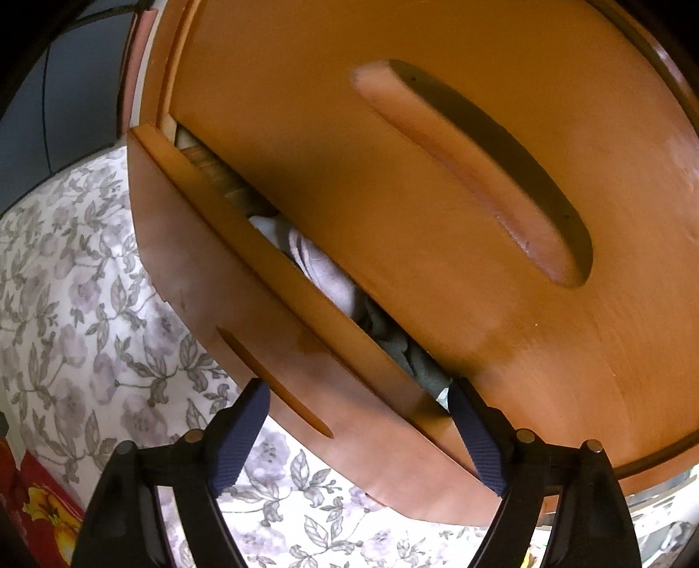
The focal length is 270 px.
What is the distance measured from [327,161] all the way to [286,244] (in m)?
0.050

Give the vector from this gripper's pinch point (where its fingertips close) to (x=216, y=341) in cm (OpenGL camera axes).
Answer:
(-10.0, 1.2, -4.4)

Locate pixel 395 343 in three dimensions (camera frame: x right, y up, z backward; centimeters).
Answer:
(1.9, -1.7, -12.5)

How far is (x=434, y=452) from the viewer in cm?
10.3

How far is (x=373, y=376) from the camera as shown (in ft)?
0.334

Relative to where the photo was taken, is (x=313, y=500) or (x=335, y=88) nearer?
(x=335, y=88)

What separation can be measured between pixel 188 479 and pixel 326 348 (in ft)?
0.221

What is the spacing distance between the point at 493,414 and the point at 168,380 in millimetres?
343

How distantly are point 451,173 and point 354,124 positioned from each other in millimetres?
37

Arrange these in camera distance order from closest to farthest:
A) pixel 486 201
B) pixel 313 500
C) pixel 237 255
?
pixel 486 201, pixel 237 255, pixel 313 500

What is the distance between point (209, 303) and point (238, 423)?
0.087 metres

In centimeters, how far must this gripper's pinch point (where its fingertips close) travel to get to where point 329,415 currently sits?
2.5

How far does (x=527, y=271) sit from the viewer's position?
0.074 meters

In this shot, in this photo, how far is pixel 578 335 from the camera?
0.072m

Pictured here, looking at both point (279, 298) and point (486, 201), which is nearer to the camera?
point (486, 201)

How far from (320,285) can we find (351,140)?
0.217ft

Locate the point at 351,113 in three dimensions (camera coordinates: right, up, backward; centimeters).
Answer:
(-0.1, 6.6, -7.4)

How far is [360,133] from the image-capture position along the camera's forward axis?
3.03 inches

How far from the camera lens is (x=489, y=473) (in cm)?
6.4

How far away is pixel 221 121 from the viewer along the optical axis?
10.1 cm

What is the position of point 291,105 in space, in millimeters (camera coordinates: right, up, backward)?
(-25, 79, -81)

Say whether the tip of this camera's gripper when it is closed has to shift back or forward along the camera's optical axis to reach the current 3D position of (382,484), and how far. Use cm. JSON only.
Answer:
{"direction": "forward", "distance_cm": 4.1}

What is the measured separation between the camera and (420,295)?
0.337 feet

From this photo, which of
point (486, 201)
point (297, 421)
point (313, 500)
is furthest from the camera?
point (313, 500)

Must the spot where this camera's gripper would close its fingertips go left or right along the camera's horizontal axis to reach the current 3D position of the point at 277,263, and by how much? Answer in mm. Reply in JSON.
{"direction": "left", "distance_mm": 32}

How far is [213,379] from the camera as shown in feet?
0.984

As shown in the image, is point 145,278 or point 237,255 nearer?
point 237,255
